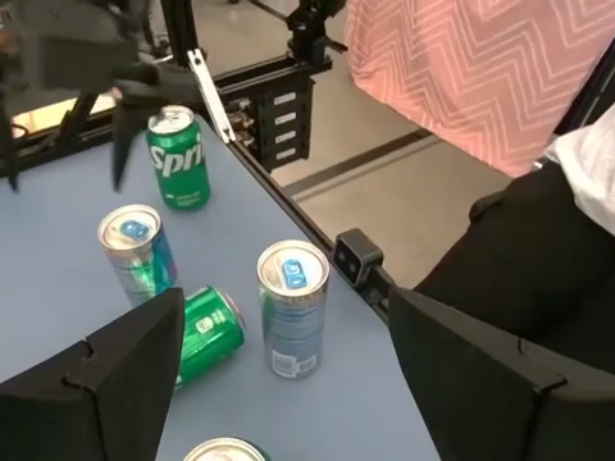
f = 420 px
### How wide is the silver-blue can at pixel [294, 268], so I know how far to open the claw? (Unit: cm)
4.8 cm

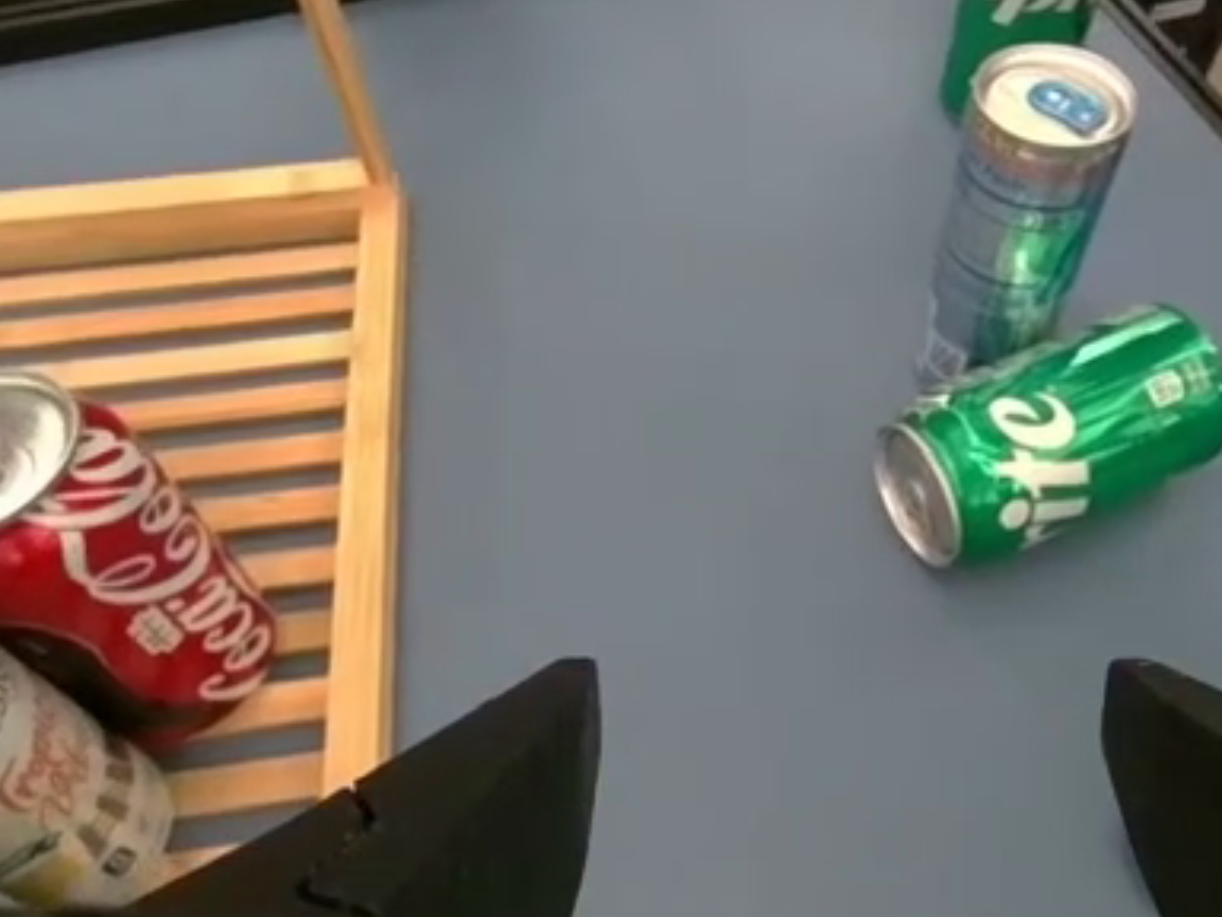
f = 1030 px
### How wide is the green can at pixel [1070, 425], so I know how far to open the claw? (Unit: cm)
6.0 cm

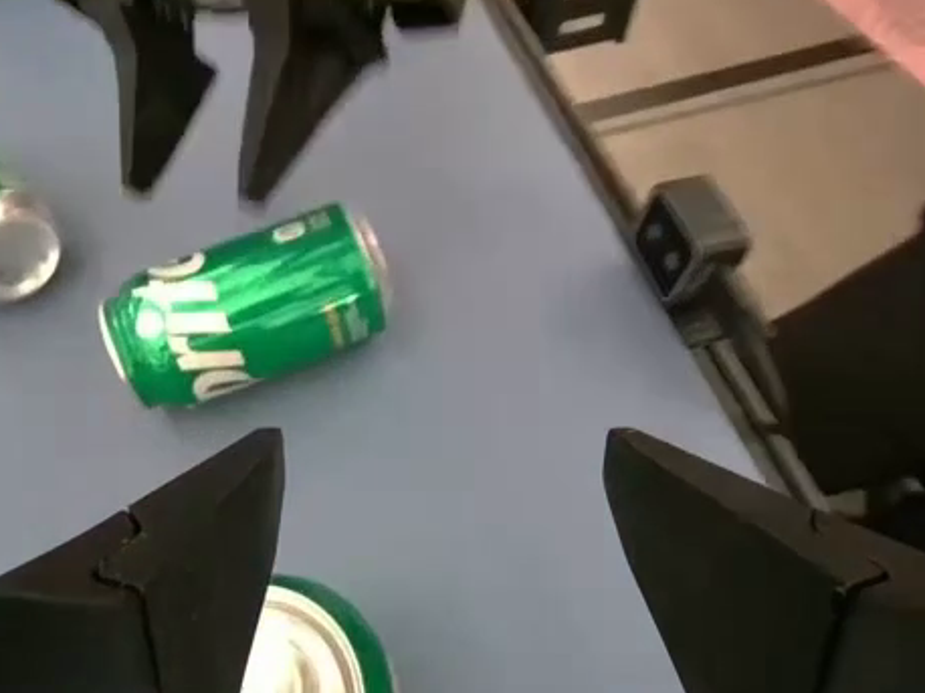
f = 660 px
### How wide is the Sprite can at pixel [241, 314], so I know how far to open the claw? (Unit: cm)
6.3 cm

